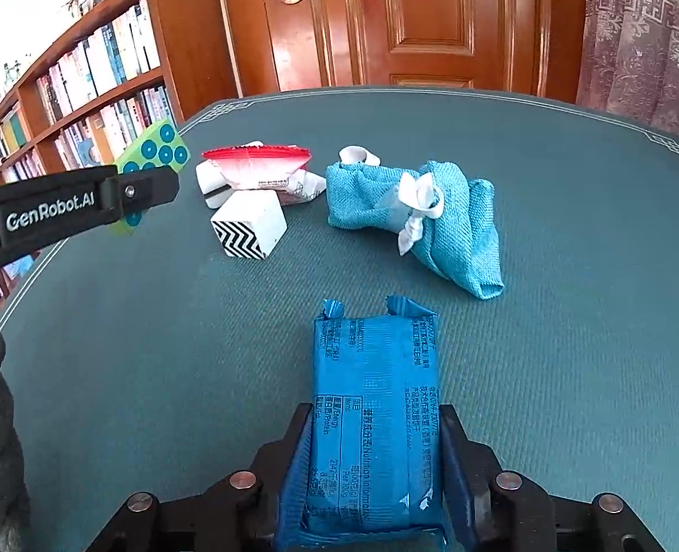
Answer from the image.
Please verify whether the lens is less than 50 cm from point (x=652, y=206).
yes
Find the distance between point (x=301, y=349) and the camera. A rough figure will do.
16 cm
Compare the depth of point (x=573, y=529) and point (x=293, y=238). Which is farther?
point (x=293, y=238)
What is the distance between the camera and point (x=293, y=28)? A rough figure will do.
71 cm
how much further back is point (x=342, y=74) compared to point (x=301, y=213)
A rough figure will do.
53 cm
